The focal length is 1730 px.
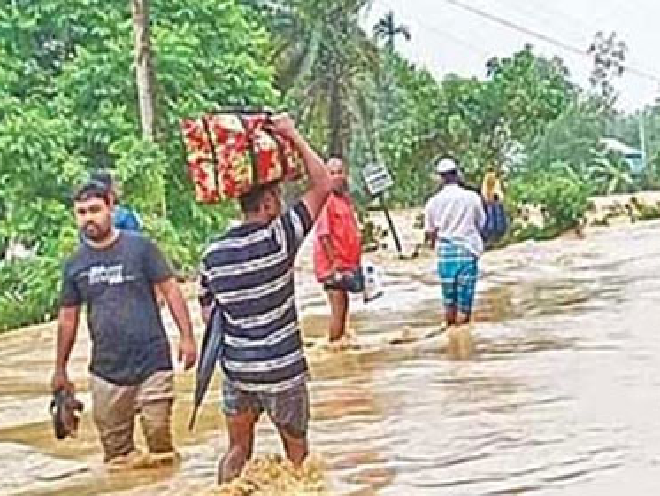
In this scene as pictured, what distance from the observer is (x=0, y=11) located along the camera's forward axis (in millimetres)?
27979

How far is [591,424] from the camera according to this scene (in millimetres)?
10507

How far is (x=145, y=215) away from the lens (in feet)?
83.3

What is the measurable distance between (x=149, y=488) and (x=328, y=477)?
3.02 feet

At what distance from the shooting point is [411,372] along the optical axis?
13836 mm

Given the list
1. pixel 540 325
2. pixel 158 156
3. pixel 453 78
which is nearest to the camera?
pixel 540 325

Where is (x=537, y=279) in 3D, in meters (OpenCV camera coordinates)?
(3.24, 0.49, 27.04)

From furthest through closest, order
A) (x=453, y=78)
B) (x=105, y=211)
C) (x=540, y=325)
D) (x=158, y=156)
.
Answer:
(x=453, y=78) > (x=158, y=156) > (x=540, y=325) > (x=105, y=211)

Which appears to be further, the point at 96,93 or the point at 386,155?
the point at 386,155

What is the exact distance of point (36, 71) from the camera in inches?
1108

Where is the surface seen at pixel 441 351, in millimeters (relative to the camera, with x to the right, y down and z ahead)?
(998, 926, 15490)

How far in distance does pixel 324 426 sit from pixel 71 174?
15502 millimetres

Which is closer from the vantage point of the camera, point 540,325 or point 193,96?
point 540,325

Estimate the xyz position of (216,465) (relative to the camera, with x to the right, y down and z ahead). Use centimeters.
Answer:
(-62, 118, 953)

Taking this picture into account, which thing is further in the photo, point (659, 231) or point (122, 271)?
point (659, 231)

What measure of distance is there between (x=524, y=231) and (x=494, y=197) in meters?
20.0

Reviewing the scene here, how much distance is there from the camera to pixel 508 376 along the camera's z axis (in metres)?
13.3

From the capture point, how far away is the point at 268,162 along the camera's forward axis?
7383 millimetres

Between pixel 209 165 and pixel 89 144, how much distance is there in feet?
66.0

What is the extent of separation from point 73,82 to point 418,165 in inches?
624

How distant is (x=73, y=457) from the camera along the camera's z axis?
10341 mm

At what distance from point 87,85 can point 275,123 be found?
20.3 m

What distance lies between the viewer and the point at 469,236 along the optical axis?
15.8 m
